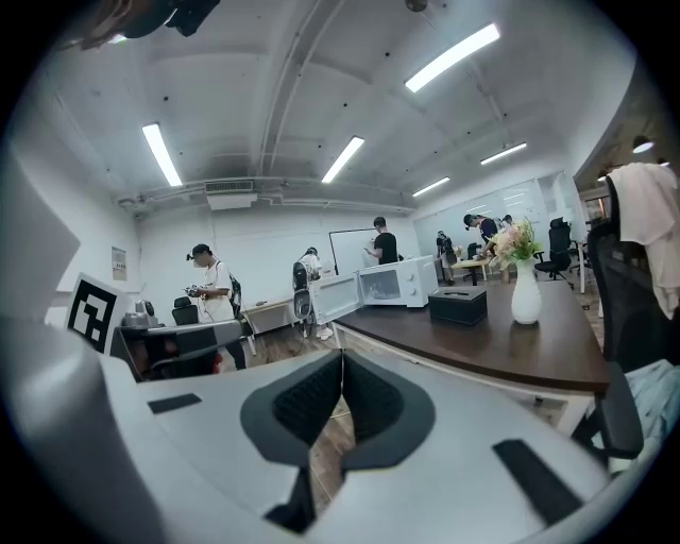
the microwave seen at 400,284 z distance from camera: 876 millimeters
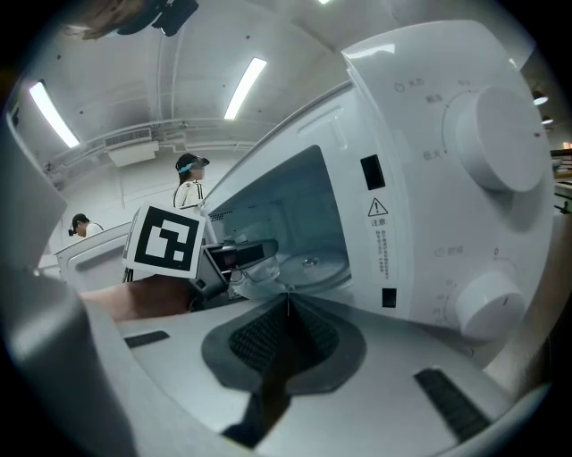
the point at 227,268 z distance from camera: 152 millimeters
